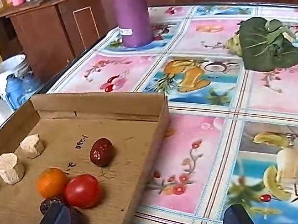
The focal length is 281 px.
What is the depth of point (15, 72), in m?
1.699
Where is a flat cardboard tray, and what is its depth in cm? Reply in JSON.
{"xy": [100, 104], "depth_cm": 34.0}
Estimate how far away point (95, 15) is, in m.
1.449
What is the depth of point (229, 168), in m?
0.255
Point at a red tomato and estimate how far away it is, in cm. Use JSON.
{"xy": [82, 191], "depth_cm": 23.6}
